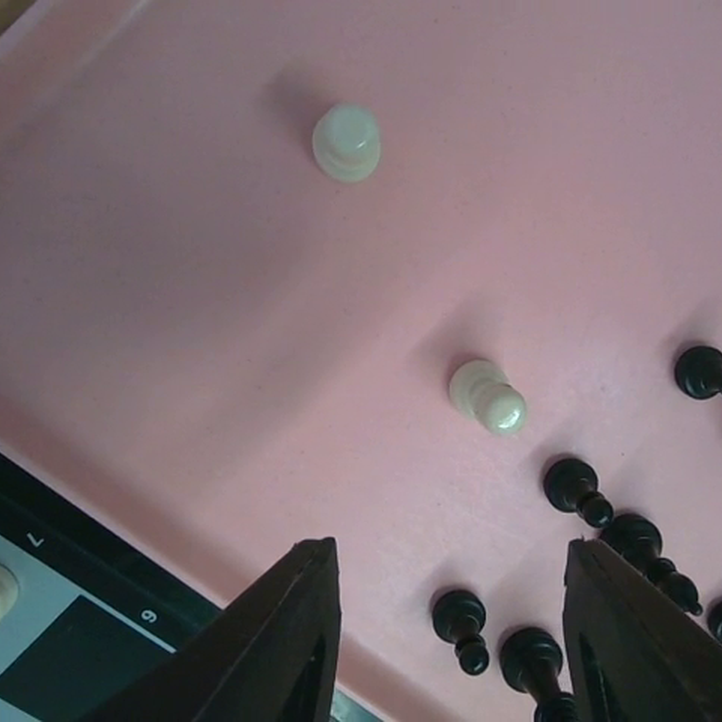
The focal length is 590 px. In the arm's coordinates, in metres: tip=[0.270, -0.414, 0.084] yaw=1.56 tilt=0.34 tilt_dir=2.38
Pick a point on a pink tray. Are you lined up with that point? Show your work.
Pink tray: at (220, 331)
Where the gripper would land: (397, 445)
Error right in the picture ≈ -0.042 m
Error up in the picture ≈ 0.033 m
Picture right, in the arm's axes = (cos(yaw), sin(yaw)) = (cos(1.56), sin(1.56)) = (0.011, 1.000)
Picture up, in the arm's axes = (-sin(yaw), cos(yaw)) = (-1.000, 0.011)
Move = error right · picture right + error up · picture up = -0.042 · (0.011, 1.000) + 0.033 · (-1.000, 0.011) = (-0.033, -0.042) m
Target = tip + move = (0.270, -0.414) + (-0.033, -0.042) = (0.237, -0.456) m
Distance to move = √((-0.033)² + (-0.042)²) = 0.053 m
Lined up (within 0.02 m)? 0.053 ≥ 0.02, so no
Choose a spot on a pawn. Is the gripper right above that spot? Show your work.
Pawn: at (704, 375)
Where the gripper would land: (397, 445)
Error right in the picture ≈ 0.087 m
Error up in the picture ≈ 0.017 m
Picture right, in the arm's axes = (cos(yaw), sin(yaw)) = (cos(1.56), sin(1.56)) = (0.011, 1.000)
Picture up, in the arm's axes = (-sin(yaw), cos(yaw)) = (-1.000, 0.011)
Move = error right · picture right + error up · picture up = 0.087 · (0.011, 1.000) + 0.017 · (-1.000, 0.011) = (-0.016, 0.087) m
Target = tip + move = (0.270, -0.414) + (-0.016, 0.087) = (0.254, -0.327) m
Distance to move = √((-0.016)² + 0.087²) = 0.088 m
Lined up (within 0.02 m)? 0.088 ≥ 0.02, so no
